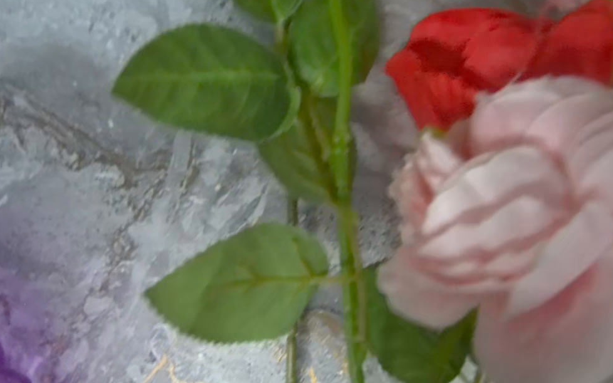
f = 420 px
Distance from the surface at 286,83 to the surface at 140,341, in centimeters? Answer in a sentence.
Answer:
A string stretched from the surface at 140,341 to the surface at 286,83 would measure 11.3 cm.
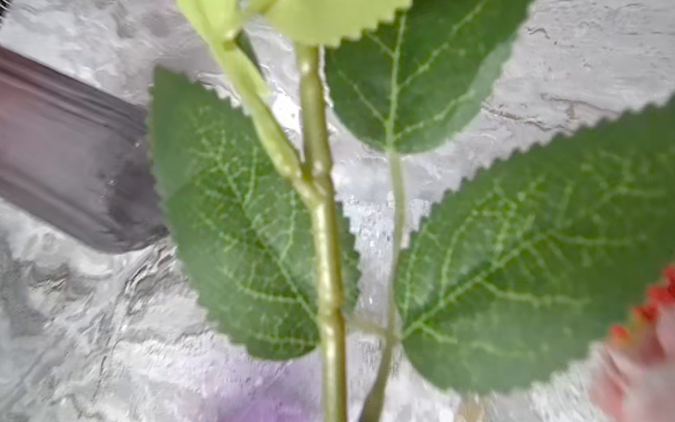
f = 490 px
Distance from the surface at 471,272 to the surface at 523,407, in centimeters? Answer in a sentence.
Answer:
A string stretched from the surface at 523,407 to the surface at 471,272 would measure 17.1 cm.
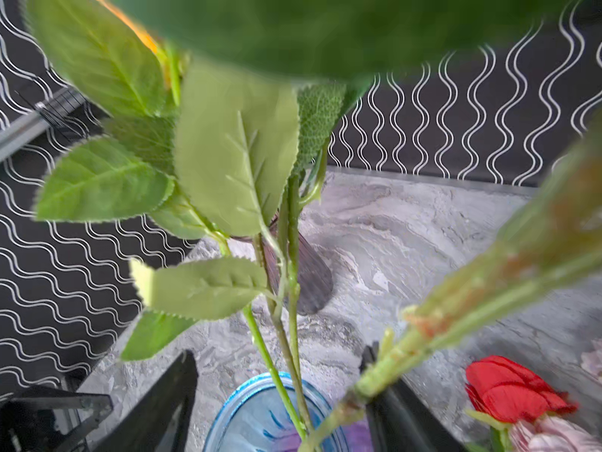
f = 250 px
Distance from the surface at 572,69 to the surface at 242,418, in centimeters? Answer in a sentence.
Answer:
A string stretched from the surface at 242,418 to the surface at 572,69 would measure 52.5 cm.
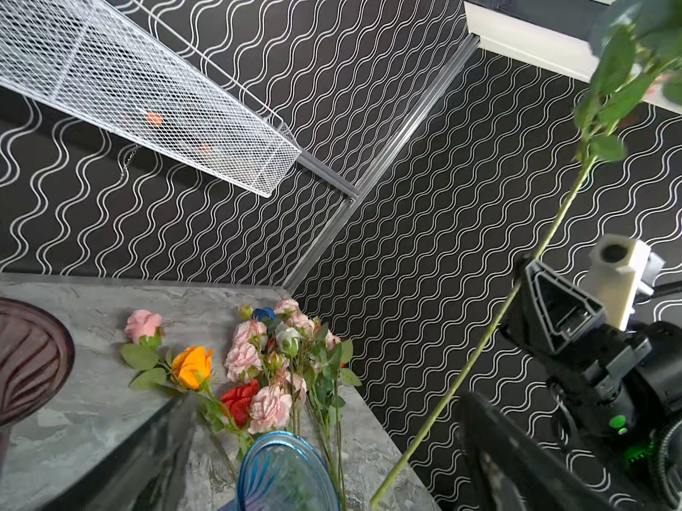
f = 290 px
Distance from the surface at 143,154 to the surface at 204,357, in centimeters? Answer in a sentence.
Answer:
A string stretched from the surface at 204,357 to the surface at 143,154 would measure 34.6 cm.
